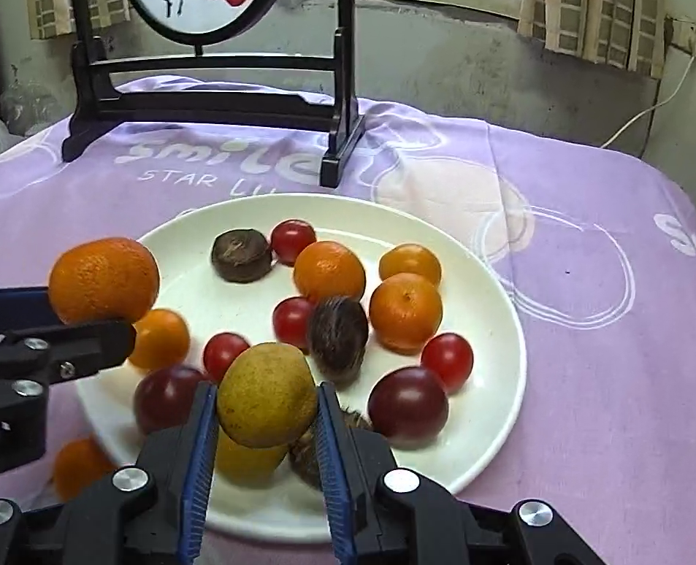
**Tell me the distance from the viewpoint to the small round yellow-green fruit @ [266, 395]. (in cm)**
10.8 centimetres

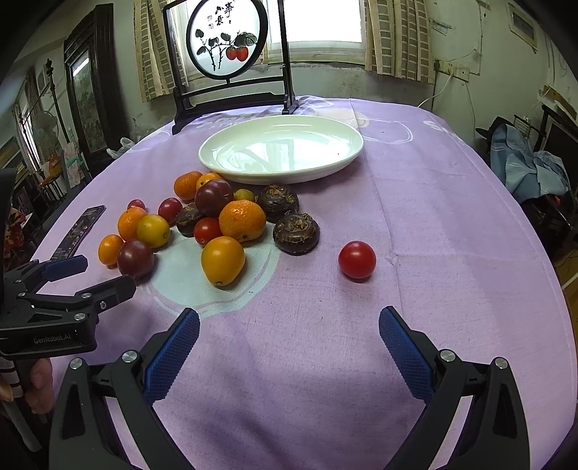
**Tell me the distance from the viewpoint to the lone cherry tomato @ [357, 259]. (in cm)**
16.4 centimetres

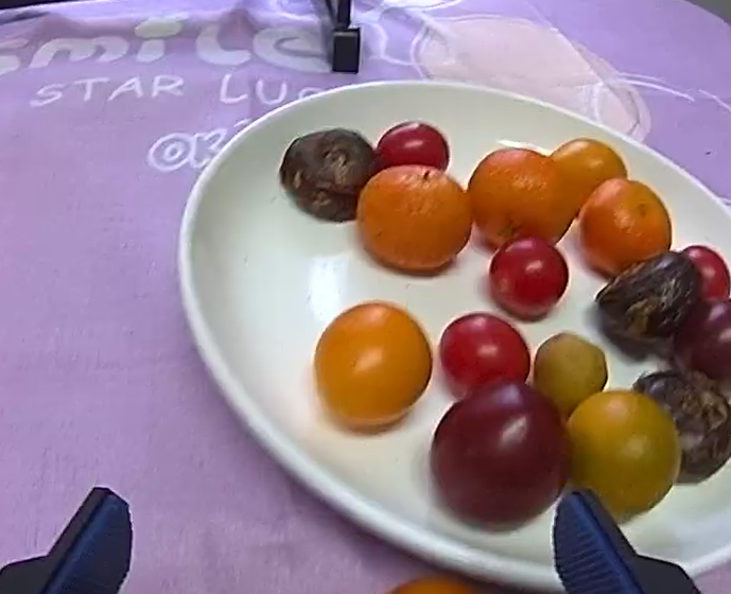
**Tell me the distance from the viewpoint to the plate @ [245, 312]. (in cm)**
22.2 centimetres

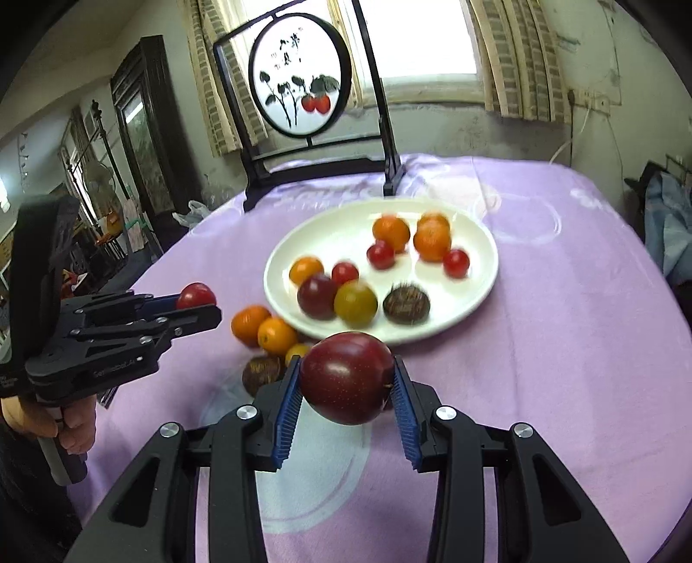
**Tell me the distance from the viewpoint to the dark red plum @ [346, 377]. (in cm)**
9.6 centimetres

